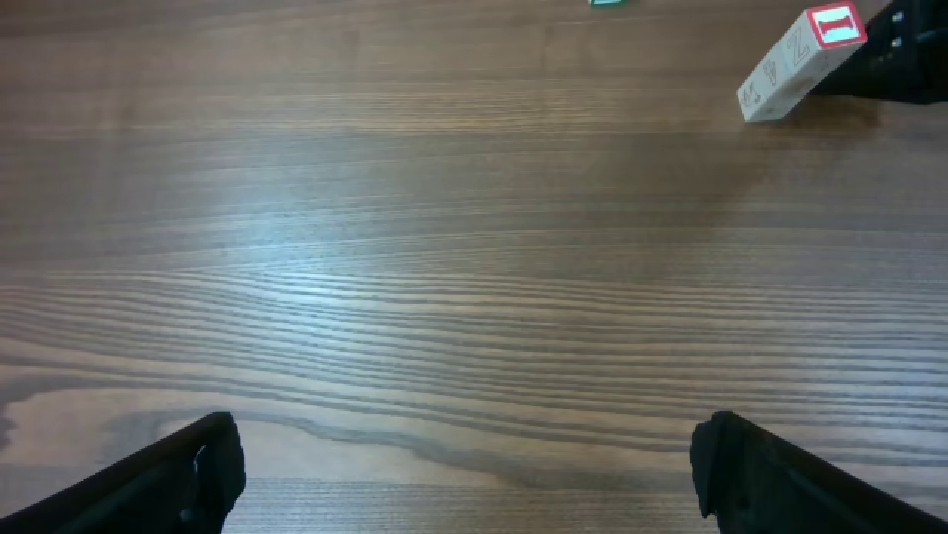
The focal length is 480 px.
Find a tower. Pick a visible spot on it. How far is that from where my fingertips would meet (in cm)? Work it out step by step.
Where the fingertips would meet: at (471, 438), depth ≈ 9.5 cm
Tower: at (800, 64), depth ≈ 30.6 cm
Ahead = object depth − fingertip depth = 30.6 − 9.5 = 21.1 cm
Right of the fingertips ≈ 21.0 cm
Down from the fingertips ≈ -16.5 cm
Distance = √(ahead² + right² + down²) = √(21.1² + 21.0² + (-16.5)²) = 34.0 cm
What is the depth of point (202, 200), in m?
0.401
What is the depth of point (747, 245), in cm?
35.9
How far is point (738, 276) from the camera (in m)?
0.355
